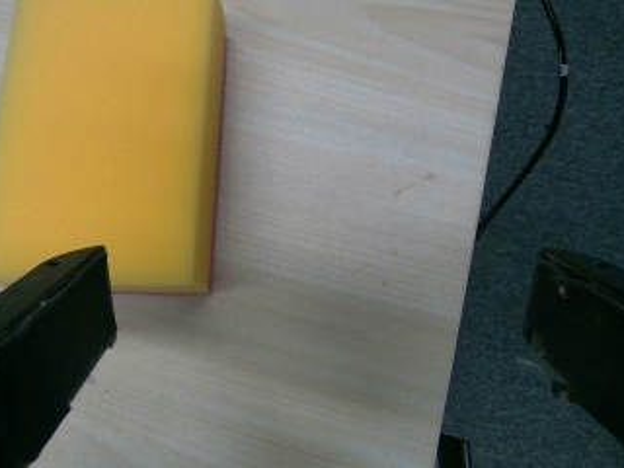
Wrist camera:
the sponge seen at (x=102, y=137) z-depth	13 centimeters
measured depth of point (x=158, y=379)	14 centimeters
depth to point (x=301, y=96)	17 centimeters
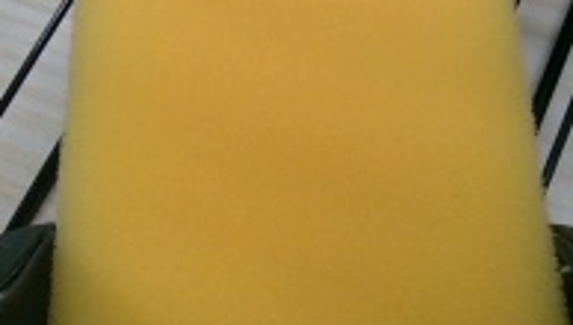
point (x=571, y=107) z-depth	17 centimeters
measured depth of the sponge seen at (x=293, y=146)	9 centimeters
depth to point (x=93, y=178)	8 centimeters
